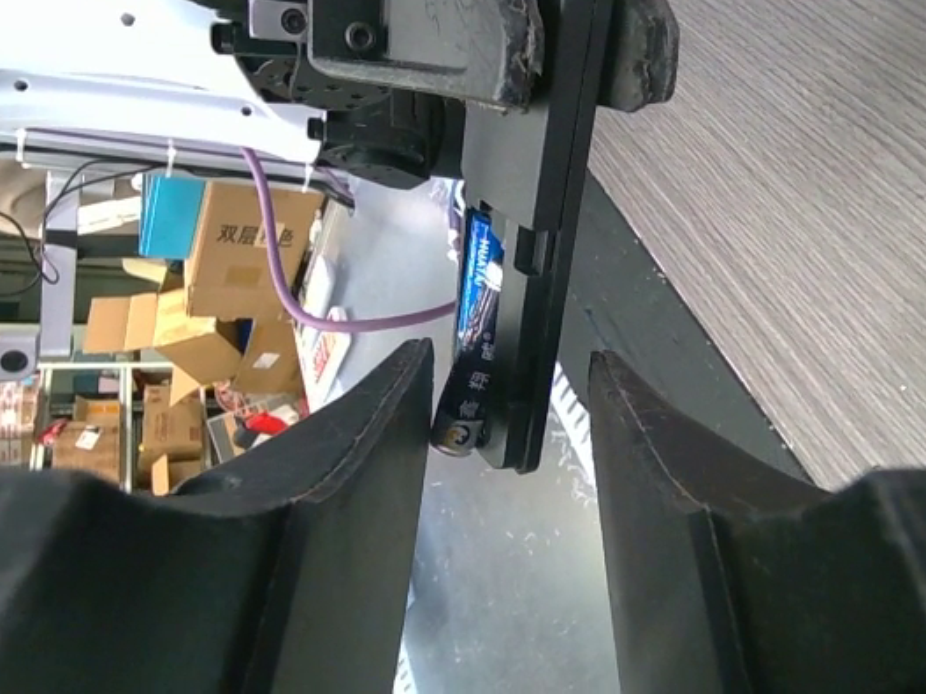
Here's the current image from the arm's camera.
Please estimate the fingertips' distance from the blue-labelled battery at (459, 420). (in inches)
It's 0.7 in.
